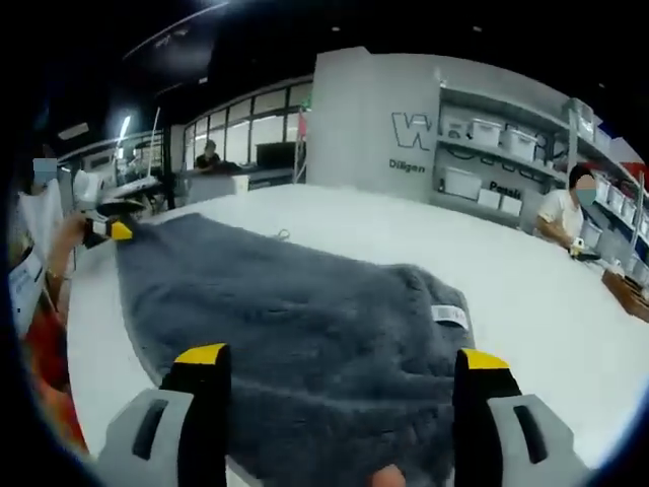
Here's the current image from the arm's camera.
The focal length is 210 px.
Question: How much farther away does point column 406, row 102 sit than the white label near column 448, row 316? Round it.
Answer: Just about 1.89 m.

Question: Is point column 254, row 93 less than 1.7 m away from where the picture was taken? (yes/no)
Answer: no

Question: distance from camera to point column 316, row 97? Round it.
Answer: That's 2.51 m.

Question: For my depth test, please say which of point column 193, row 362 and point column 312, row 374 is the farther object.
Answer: It's point column 312, row 374.

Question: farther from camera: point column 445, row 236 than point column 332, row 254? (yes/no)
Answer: yes

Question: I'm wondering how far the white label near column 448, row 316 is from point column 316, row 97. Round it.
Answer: Straight line: 3.27 m.

